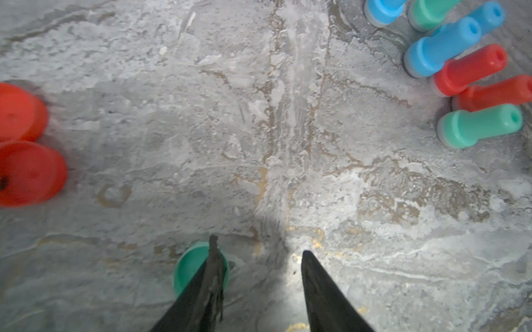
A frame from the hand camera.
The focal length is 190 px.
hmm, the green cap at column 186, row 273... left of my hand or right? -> Left.
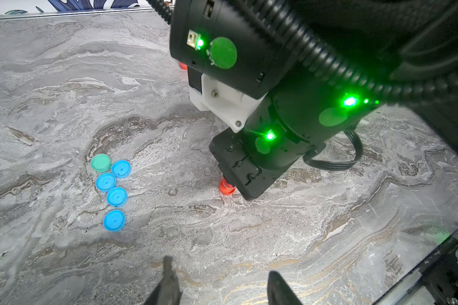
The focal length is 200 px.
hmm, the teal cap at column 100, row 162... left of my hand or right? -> Left.
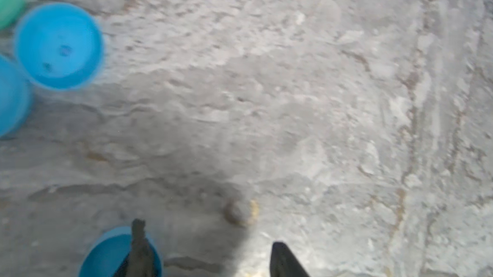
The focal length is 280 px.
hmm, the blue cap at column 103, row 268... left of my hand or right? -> Left.
